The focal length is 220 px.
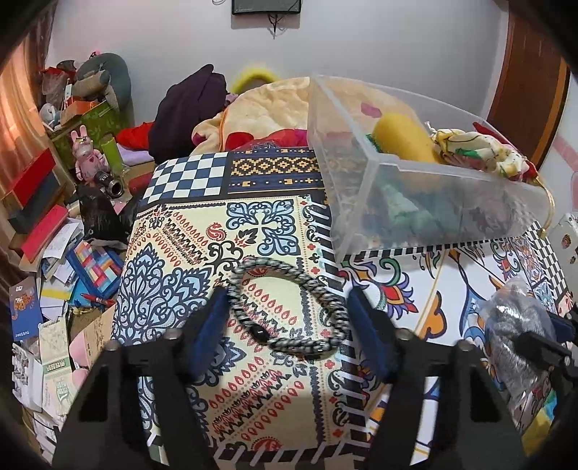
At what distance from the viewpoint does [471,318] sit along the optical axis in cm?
10.8

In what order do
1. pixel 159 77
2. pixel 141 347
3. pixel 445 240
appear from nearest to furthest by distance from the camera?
pixel 141 347 < pixel 445 240 < pixel 159 77

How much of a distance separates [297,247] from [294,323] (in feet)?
0.168

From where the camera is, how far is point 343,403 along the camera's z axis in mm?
86

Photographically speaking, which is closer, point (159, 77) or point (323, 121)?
point (323, 121)

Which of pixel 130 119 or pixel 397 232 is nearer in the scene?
pixel 397 232

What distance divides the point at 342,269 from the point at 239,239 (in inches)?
2.82

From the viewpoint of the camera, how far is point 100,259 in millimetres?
384

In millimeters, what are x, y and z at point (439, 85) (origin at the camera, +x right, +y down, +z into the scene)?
(1228, -1216, 1202)

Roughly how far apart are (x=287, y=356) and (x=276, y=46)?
1.538m

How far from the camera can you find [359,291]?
10.7cm

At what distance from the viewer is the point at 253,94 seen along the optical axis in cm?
64.6

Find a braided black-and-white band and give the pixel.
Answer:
(289, 311)

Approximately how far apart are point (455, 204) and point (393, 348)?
0.092 m

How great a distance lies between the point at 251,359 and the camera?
0.333 ft

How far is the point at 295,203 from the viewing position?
0.562ft

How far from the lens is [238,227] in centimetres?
15.6

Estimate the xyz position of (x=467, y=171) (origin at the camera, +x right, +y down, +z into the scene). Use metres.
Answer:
(0.094, -0.033, 0.085)
